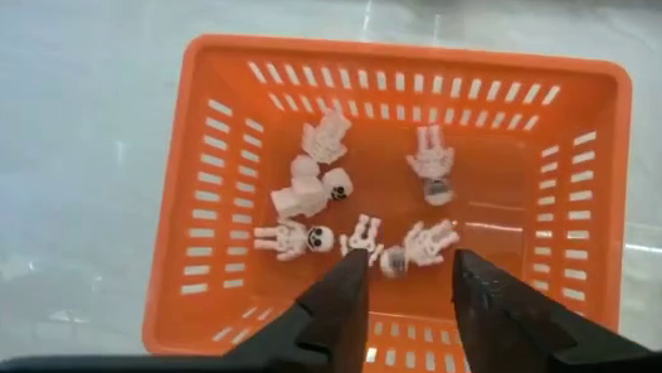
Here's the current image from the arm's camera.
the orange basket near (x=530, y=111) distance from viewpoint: 162 millimetres
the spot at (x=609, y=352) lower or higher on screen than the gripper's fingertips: Lower
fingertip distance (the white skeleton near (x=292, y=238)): 86 millimetres
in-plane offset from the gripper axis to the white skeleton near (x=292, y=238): Left 49 millimetres; down 22 millimetres
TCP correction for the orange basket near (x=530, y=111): Right 49 millimetres; up 33 millimetres
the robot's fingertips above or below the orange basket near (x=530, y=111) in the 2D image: Below
